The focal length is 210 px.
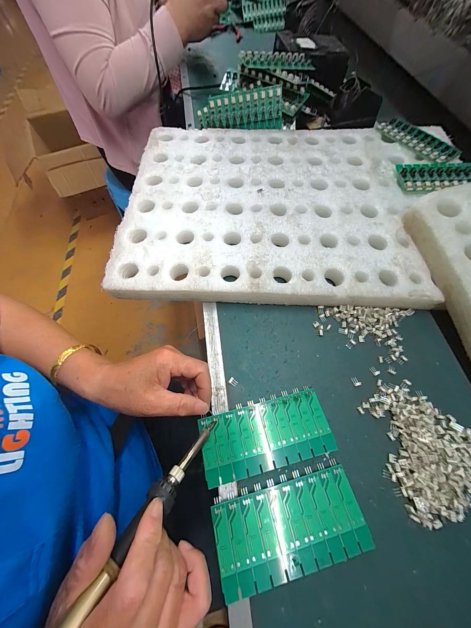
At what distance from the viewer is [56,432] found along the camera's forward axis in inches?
7.79

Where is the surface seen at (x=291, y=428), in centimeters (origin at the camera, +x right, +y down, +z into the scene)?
(6.2, 12.5, 23.0)

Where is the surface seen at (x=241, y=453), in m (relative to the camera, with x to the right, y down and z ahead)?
(0.006, 0.146, 0.219)

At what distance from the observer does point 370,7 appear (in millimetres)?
548

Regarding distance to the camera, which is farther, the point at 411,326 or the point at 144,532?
the point at 411,326

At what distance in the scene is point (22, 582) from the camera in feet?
0.462

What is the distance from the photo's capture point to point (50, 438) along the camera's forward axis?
0.189 meters

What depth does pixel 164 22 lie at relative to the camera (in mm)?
442

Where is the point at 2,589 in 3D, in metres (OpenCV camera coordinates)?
(-0.147, 0.174, 0.132)

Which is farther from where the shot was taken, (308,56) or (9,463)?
(308,56)

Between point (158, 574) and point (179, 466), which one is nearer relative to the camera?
point (158, 574)

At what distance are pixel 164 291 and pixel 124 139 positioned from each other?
631mm

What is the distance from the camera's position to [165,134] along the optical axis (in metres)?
0.411

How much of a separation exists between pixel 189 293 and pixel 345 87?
20.22 inches

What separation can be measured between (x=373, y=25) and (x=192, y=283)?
87.3 cm

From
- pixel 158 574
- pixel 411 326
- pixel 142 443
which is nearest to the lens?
pixel 158 574

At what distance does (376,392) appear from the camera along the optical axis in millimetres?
249

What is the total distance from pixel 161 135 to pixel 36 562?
23.16 inches

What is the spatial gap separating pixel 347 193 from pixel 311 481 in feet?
1.312

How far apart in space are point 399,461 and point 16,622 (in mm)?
328

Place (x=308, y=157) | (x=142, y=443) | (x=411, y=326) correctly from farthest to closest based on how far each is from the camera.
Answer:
1. (x=308, y=157)
2. (x=142, y=443)
3. (x=411, y=326)

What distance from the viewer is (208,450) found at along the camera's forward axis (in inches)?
8.71

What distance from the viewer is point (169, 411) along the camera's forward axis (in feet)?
0.689
